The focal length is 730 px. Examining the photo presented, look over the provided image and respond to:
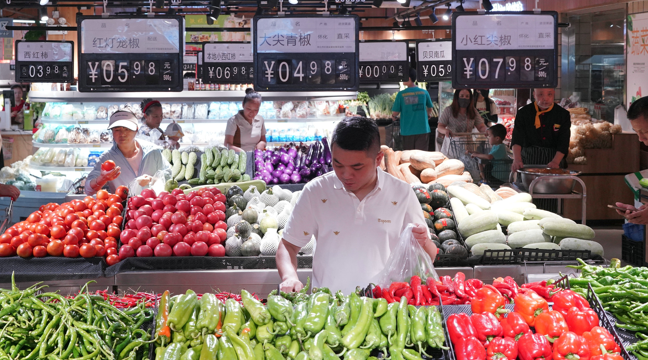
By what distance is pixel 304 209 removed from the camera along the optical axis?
372 centimetres

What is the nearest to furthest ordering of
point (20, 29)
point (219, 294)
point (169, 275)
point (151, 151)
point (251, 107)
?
point (219, 294) < point (169, 275) < point (151, 151) < point (251, 107) < point (20, 29)

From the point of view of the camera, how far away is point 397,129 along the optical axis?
18.5 m

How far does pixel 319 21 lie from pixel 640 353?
3750mm

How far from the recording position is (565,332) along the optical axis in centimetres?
269

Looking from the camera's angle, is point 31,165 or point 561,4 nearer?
point 31,165

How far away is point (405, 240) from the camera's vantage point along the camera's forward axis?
12.2 ft

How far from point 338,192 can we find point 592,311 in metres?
1.34

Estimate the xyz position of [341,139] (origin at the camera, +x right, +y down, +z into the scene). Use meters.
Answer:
(0.08, -0.19, 3.36)

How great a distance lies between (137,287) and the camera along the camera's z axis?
4.93 metres

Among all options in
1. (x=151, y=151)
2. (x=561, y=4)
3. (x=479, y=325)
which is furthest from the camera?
(x=561, y=4)

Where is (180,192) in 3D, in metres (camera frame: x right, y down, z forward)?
(-1.12, 0.10, 5.66)

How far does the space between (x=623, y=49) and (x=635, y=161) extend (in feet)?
7.52

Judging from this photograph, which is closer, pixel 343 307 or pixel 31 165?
pixel 343 307

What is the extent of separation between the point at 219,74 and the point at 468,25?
206 inches

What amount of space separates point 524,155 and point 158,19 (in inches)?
207

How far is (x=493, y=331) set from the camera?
8.89 ft

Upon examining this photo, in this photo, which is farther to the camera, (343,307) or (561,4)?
(561,4)

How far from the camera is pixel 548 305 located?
2940mm

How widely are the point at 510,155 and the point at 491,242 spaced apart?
5.88 m

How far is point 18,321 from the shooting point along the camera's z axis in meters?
2.45

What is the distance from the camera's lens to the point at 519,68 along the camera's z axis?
18.5ft

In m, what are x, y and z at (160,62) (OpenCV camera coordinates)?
(-1.28, -0.92, 5.68)
